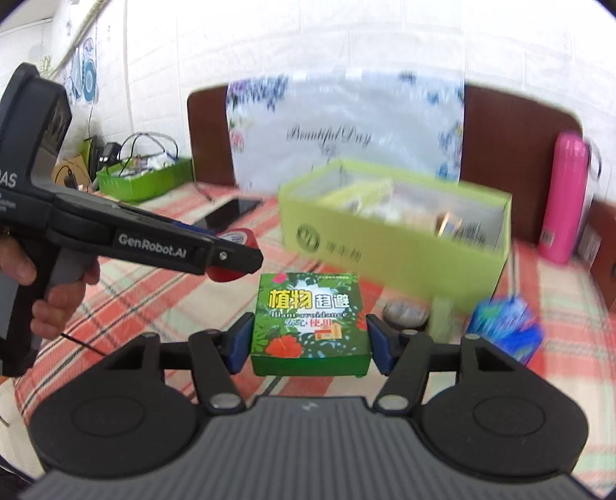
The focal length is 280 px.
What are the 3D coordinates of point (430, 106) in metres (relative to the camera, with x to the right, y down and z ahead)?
(0.191, -0.225, 0.382)

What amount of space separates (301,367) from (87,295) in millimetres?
379

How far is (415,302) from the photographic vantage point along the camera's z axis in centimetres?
29.8

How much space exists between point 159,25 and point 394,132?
2.515ft

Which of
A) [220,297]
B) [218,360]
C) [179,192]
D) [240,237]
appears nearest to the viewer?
[218,360]

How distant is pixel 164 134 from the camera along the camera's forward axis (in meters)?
0.756

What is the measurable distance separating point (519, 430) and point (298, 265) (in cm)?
33.7

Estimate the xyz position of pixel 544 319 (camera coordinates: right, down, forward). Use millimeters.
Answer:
(275, 82, 242)

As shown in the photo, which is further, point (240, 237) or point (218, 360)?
point (240, 237)

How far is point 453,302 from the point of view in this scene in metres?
0.271

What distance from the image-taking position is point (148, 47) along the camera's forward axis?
0.630 m

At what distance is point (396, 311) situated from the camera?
0.269 m

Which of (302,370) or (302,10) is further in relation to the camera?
(302,10)

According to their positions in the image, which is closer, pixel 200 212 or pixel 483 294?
pixel 483 294

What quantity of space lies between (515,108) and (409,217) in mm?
258

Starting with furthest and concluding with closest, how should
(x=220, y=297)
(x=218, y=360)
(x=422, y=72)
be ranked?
(x=422, y=72) > (x=220, y=297) > (x=218, y=360)

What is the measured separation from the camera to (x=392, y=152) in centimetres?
45.0

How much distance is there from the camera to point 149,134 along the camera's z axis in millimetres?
792

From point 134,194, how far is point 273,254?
1.503 ft

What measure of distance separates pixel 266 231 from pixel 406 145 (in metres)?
0.269

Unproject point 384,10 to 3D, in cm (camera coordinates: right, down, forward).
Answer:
(12.9, -40.4, 34.7)

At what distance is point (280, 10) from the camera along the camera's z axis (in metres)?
0.424

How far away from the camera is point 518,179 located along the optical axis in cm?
35.6
